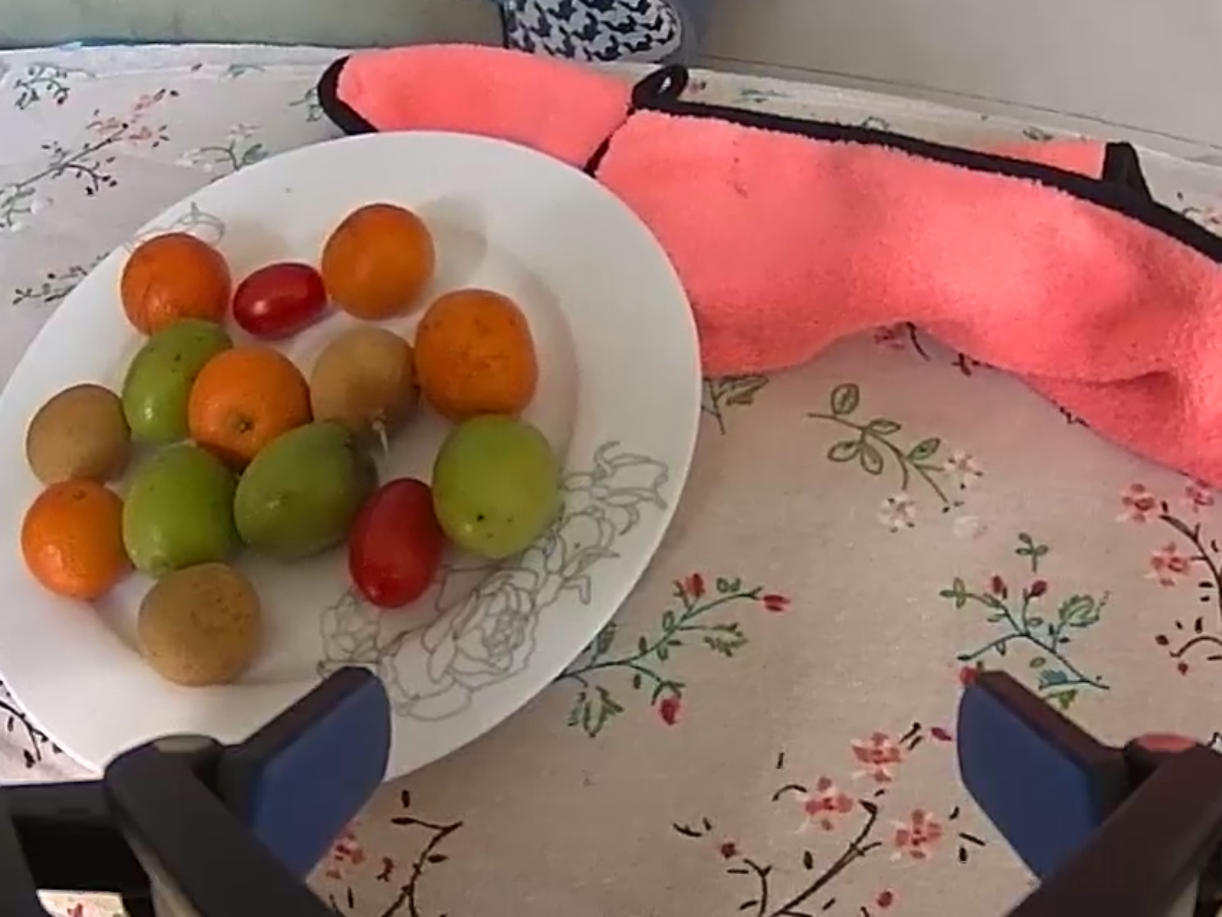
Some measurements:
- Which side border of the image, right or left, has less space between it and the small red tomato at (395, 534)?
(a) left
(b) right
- (a) left
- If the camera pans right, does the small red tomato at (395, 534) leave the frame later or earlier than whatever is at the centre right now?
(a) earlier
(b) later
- (a) earlier
